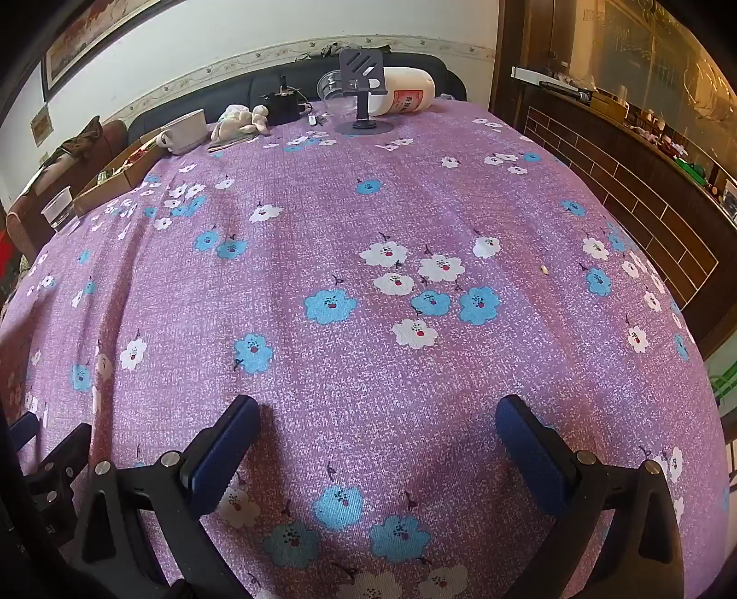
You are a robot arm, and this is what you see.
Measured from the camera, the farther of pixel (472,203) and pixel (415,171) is pixel (415,171).
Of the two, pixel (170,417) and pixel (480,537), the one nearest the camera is pixel (480,537).
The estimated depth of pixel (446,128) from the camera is 0.321 metres.
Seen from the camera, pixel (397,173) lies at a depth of 0.235 metres.
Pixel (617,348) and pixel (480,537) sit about 0.124 metres from each other.
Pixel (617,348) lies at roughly 0.117 metres from the camera.
